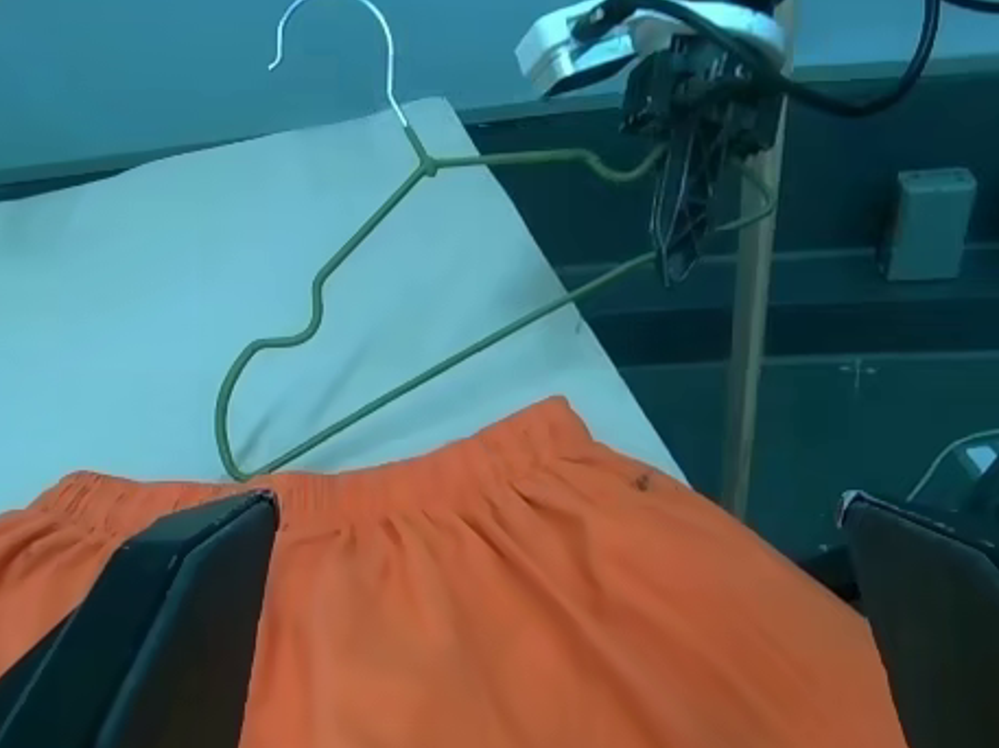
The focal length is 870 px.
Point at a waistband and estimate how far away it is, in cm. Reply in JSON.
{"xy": [112, 506], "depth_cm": 36.0}
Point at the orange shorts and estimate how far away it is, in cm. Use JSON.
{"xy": [558, 716], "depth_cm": 26.0}
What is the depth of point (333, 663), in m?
0.281
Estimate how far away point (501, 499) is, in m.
0.336
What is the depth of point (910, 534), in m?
0.092
